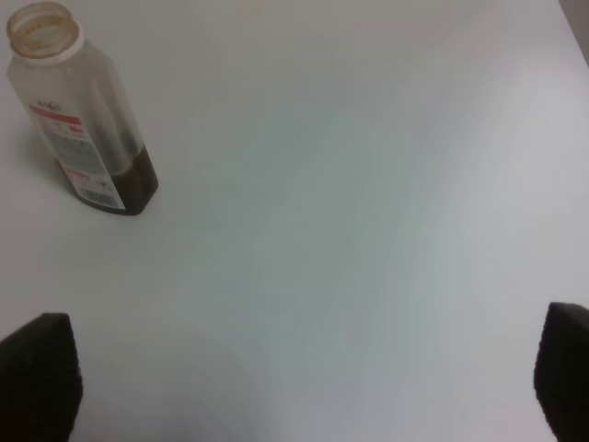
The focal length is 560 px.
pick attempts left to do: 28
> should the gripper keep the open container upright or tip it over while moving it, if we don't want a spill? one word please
upright
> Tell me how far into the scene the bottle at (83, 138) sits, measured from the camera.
35.7 cm
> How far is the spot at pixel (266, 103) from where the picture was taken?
51.0 cm
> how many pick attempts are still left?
28 pick attempts
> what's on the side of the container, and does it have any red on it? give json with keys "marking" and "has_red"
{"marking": "printed label", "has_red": true}
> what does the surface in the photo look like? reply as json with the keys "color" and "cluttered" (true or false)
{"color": "white", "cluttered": false}
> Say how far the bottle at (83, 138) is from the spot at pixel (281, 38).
27.8 cm
